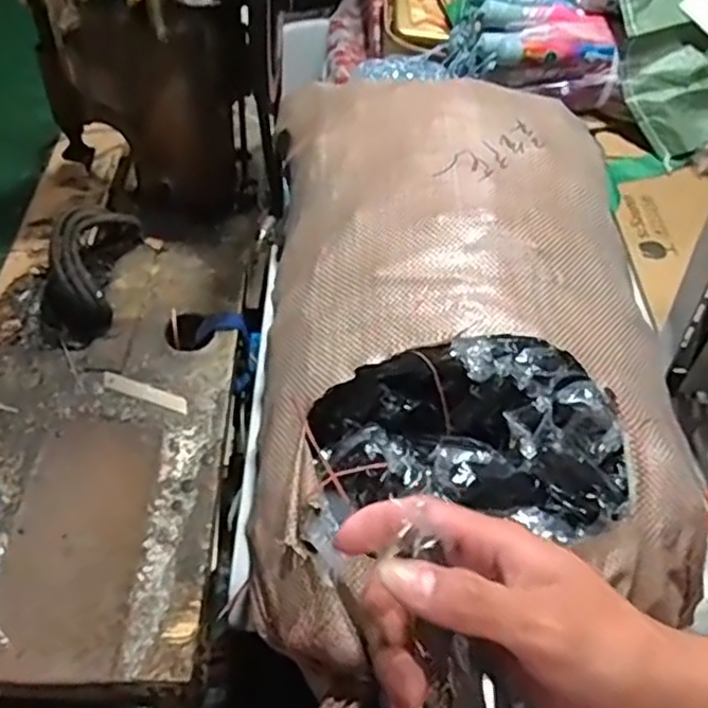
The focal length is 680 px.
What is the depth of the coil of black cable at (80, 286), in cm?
79.4
